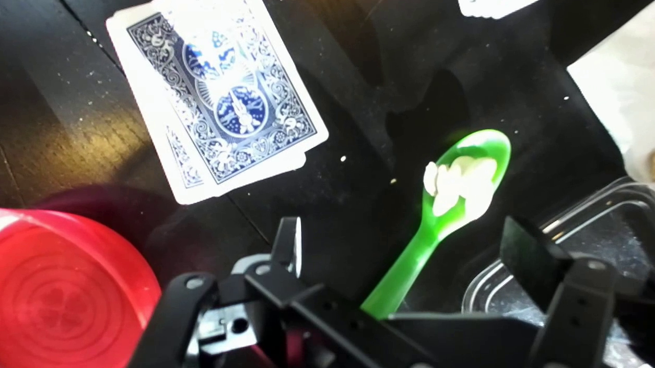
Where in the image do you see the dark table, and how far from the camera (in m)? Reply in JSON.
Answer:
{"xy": [355, 203], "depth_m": 0.193}

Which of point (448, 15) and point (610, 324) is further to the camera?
point (448, 15)

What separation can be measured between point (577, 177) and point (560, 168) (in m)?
0.011

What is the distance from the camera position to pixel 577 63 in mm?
184

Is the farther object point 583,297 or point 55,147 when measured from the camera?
point 55,147

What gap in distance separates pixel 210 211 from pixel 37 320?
100 mm

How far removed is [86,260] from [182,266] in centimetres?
4.4

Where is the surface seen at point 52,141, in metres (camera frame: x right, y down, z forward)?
(-0.129, -0.020, 0.182)

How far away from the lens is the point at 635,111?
188 mm

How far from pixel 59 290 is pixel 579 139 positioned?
10.59 inches

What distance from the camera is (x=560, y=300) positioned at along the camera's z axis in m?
0.091

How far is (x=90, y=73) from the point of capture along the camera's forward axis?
0.583ft

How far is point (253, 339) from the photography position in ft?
0.380

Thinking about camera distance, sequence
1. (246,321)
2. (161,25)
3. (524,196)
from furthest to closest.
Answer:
(524,196) > (161,25) > (246,321)

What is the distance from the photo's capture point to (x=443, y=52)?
0.598 ft

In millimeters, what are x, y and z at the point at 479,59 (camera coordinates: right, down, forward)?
(73, -60, 183)

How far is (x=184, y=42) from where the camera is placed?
6.91 inches

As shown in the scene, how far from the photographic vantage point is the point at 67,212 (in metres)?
0.188
